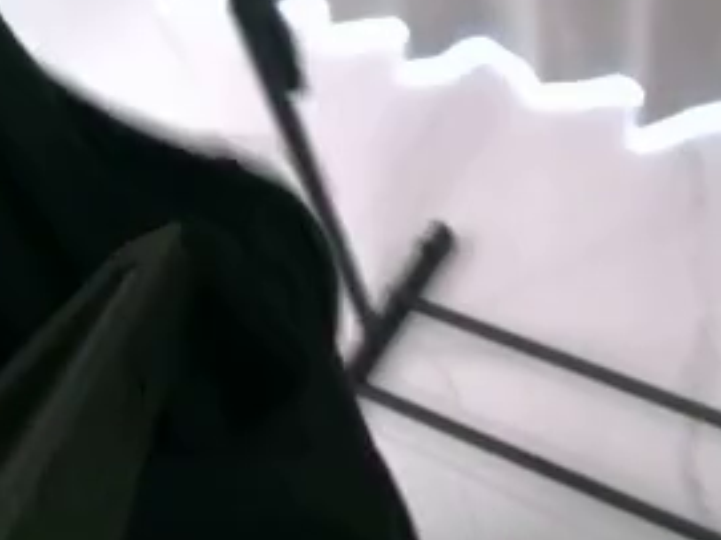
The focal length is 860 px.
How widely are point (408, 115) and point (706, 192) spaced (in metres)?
0.48

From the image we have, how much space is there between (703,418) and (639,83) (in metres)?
0.56

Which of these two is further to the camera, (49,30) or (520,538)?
(49,30)

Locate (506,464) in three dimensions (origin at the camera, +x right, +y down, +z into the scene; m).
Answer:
(0.177, 0.231, 1.011)

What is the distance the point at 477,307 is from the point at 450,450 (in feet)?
0.68

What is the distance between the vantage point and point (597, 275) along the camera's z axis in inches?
44.60

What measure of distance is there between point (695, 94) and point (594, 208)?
0.25m

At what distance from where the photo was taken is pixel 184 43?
1.57 metres

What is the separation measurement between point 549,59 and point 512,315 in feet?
1.55

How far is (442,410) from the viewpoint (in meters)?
1.07

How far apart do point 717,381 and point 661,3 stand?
0.55 m

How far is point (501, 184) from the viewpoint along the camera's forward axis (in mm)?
1255

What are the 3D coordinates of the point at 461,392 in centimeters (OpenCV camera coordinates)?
(13.1, 15.4, 108.0)

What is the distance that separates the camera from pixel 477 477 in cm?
101.1

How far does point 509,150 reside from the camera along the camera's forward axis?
4.218 feet

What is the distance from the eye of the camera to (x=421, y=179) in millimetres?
1300

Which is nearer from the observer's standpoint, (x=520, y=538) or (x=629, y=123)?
(x=520, y=538)

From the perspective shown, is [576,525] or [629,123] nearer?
[576,525]

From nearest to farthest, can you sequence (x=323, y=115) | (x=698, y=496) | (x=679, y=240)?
1. (x=698, y=496)
2. (x=679, y=240)
3. (x=323, y=115)

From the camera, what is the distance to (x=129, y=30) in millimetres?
1614

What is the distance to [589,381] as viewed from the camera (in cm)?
104.9

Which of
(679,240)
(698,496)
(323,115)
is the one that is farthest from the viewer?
(323,115)

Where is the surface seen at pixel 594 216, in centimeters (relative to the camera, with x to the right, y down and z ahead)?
(33.2, -7.5, 118.5)
